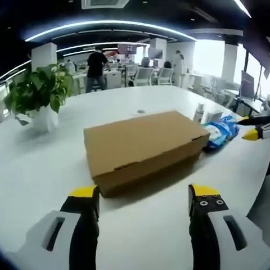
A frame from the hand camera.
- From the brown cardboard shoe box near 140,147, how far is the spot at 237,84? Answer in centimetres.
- 496.0 centimetres
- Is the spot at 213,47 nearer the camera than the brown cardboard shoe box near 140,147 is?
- Nope
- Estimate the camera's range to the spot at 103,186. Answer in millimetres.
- 199 millimetres
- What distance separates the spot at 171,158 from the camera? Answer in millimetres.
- 242 millimetres
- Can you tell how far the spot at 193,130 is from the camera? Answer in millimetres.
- 278 millimetres
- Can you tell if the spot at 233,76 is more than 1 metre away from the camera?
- Yep
